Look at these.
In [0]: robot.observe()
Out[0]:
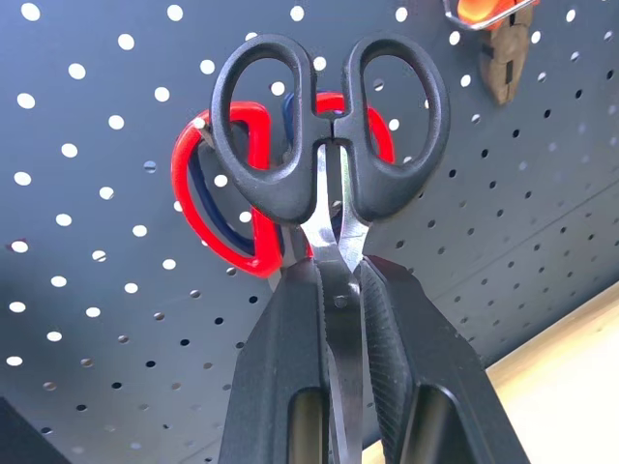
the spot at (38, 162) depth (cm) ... 15.1
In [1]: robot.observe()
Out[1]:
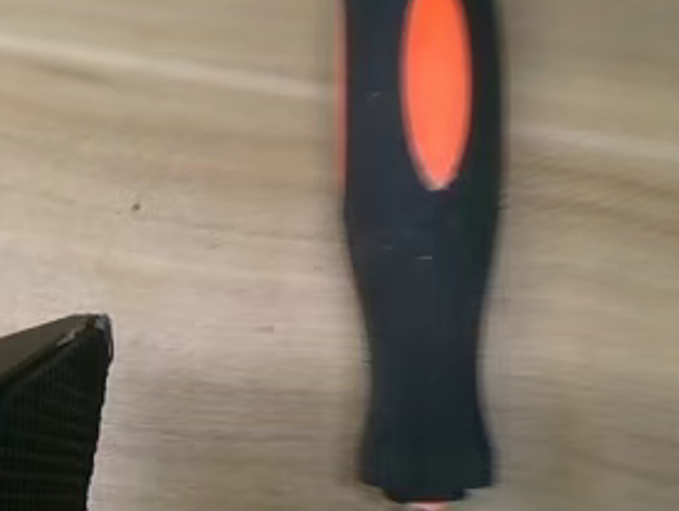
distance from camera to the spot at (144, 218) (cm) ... 16.1
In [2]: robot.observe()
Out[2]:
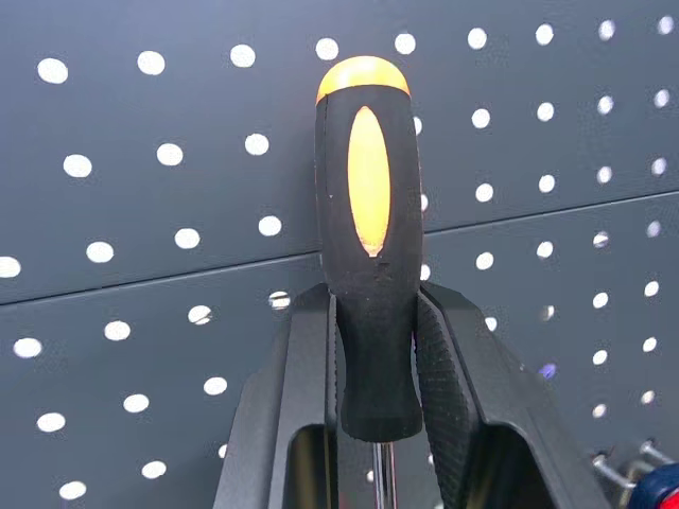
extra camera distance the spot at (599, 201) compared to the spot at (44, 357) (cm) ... 4.0
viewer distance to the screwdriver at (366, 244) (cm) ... 8.7
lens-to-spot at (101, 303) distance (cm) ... 12.5
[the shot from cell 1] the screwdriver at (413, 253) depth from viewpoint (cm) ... 14.7
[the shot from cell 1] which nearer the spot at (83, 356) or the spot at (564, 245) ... spot at (83, 356)
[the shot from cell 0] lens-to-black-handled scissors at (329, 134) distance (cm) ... 8.8
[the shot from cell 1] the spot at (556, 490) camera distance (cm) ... 15.4
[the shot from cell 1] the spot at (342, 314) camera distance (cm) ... 15.9
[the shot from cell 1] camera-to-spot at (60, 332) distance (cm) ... 9.7
